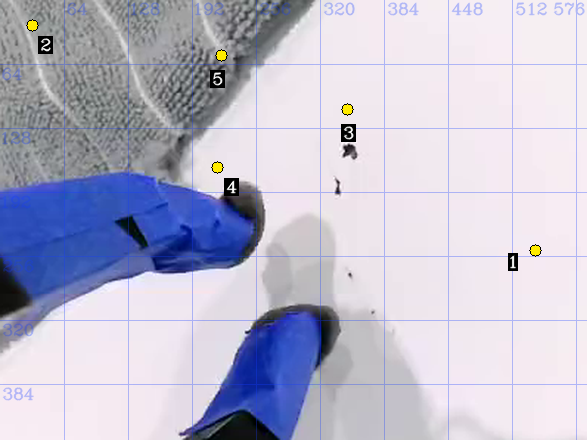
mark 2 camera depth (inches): 8.0
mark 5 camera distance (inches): 6.7
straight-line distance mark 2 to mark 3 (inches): 4.1
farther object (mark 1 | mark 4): mark 4
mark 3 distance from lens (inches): 6.1
